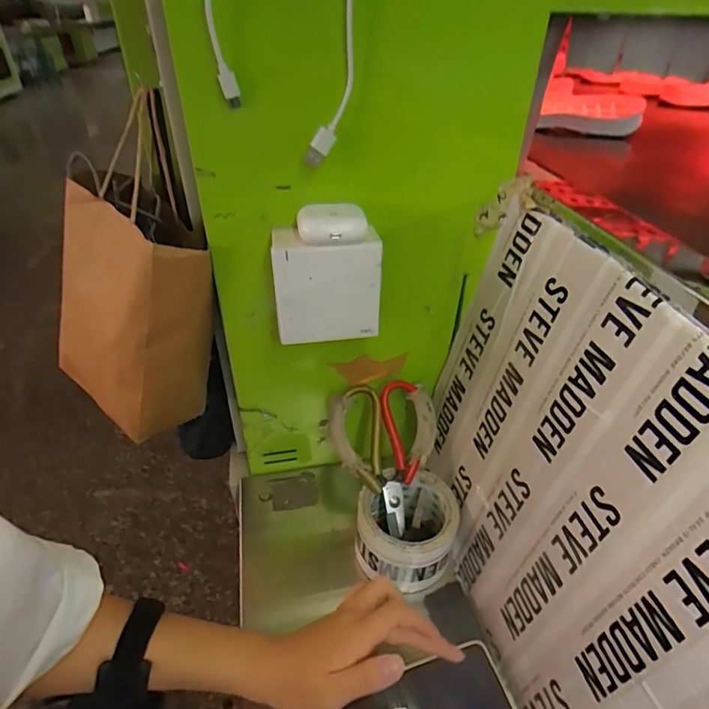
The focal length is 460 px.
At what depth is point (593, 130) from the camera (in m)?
0.57

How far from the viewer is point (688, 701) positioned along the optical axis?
0.24 m

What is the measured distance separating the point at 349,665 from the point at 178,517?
44.63 inches

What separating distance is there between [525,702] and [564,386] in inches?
10.26

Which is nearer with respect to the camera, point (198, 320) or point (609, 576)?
point (609, 576)

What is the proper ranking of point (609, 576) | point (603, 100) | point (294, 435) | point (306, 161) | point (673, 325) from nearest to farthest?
point (673, 325), point (609, 576), point (306, 161), point (294, 435), point (603, 100)

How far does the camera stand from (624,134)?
0.58 m

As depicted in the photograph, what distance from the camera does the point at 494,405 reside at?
16.30 inches

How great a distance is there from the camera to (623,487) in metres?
0.28

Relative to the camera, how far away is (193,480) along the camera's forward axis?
1.47m

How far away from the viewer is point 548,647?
341 mm

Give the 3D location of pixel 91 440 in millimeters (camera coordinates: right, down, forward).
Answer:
(-978, 319, 1723)

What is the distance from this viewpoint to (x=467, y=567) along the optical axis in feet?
1.51

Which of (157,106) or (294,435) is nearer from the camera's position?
(157,106)

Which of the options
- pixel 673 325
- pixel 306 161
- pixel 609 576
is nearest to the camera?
pixel 673 325

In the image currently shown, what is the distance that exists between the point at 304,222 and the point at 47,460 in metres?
1.64

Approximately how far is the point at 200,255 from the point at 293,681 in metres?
0.33

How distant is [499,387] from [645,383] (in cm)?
14.6

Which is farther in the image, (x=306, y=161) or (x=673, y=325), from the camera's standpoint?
(x=306, y=161)

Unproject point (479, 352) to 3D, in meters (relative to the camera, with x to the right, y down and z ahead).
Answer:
(0.118, -0.002, 0.438)

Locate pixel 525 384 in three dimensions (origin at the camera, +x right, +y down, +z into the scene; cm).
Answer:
(13.8, 2.4, 37.2)

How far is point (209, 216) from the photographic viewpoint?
1.197 ft

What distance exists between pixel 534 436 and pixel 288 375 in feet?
0.80
